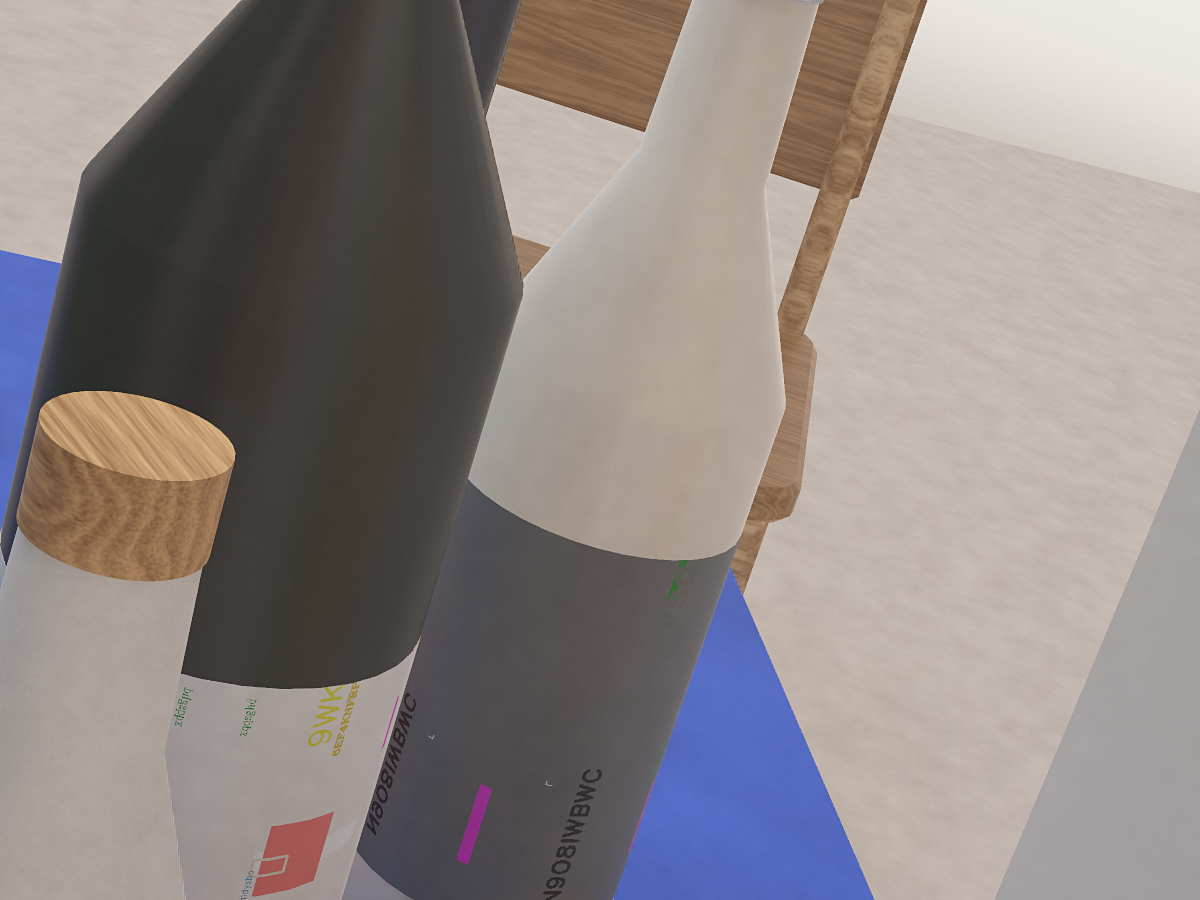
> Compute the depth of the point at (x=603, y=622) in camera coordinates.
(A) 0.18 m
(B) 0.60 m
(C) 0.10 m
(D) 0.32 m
B
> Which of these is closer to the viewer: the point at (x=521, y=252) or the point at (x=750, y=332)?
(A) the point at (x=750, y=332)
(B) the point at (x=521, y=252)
A
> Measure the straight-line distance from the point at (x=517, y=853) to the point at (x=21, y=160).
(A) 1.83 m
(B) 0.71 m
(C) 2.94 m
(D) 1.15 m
C
